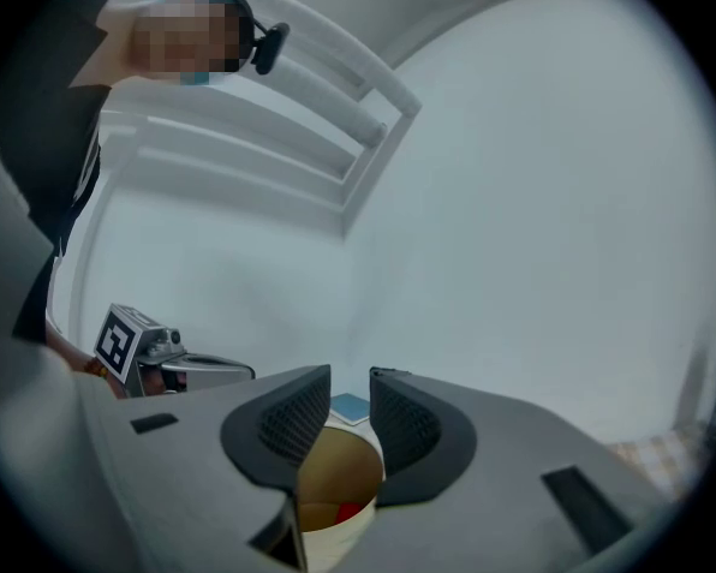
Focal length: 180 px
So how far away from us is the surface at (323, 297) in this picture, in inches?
29.6

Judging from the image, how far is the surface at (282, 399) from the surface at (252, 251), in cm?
65.0

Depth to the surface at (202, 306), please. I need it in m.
0.453

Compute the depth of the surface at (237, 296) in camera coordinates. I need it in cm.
53.2

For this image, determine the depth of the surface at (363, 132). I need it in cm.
67.8

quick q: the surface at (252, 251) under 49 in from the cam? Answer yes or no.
yes

